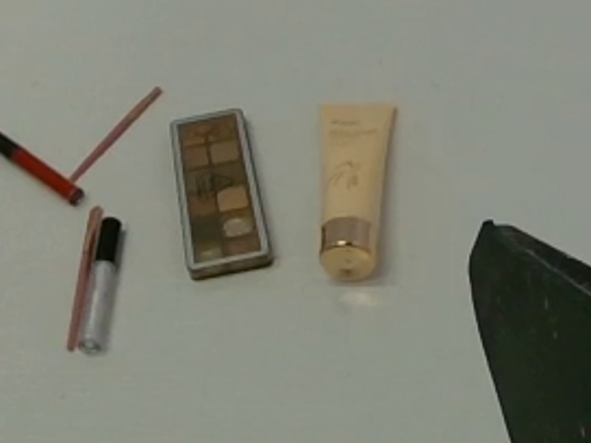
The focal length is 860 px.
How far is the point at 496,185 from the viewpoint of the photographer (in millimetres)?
544

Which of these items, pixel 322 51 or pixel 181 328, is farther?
pixel 322 51

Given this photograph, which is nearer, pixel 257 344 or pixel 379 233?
pixel 257 344

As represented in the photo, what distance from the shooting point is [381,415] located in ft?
1.52

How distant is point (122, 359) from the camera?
1.619 feet

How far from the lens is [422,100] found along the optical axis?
59.3 centimetres

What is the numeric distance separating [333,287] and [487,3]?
0.27 m

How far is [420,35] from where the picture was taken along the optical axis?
632 millimetres

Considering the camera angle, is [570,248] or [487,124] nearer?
[570,248]

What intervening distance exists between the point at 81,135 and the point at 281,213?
0.542ft

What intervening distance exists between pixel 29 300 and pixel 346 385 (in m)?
0.20

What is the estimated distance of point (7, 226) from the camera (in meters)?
0.56

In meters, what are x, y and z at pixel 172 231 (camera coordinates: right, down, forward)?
(-0.078, 0.006, 0.545)

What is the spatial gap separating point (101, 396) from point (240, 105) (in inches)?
9.07

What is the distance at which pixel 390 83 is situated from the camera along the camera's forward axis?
0.61 meters

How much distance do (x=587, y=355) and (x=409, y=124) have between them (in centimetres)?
48.2

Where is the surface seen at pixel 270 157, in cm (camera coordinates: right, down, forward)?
(-1.7, -4.3, 57.4)

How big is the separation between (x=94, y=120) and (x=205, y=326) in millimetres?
196

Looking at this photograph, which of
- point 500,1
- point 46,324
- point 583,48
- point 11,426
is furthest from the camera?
point 500,1

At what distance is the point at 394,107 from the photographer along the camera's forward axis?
1.922 ft

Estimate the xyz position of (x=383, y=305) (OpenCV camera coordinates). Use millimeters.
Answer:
(49, 46, 501)

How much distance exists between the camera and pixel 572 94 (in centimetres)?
58.4

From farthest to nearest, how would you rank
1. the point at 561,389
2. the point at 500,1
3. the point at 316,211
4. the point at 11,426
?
the point at 500,1
the point at 316,211
the point at 11,426
the point at 561,389
